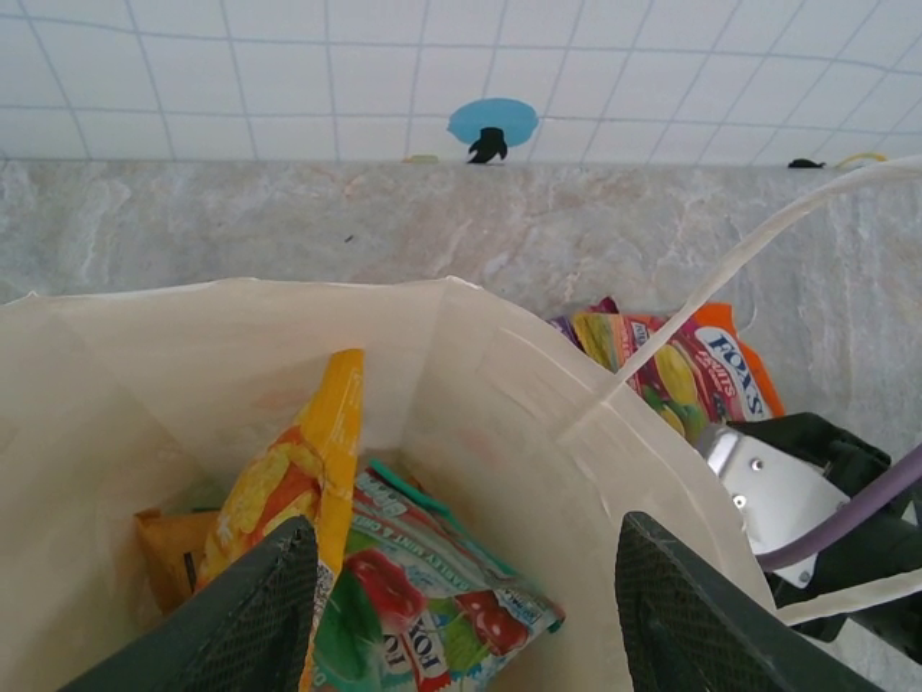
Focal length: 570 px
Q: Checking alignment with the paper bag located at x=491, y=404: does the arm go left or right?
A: Right.
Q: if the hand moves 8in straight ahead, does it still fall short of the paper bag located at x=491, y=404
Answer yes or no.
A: No.
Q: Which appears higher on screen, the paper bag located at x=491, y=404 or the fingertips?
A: The paper bag located at x=491, y=404.
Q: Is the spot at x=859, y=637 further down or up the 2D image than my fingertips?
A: Down.
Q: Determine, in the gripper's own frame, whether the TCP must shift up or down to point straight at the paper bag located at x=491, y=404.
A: Down.
